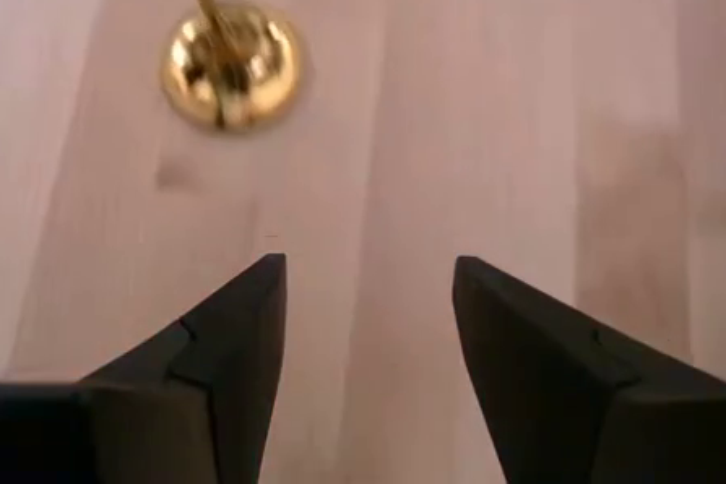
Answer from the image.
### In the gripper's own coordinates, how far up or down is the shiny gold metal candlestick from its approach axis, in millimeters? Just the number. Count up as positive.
20

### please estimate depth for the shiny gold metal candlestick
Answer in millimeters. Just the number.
238

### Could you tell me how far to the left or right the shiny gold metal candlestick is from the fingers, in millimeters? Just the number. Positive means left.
55

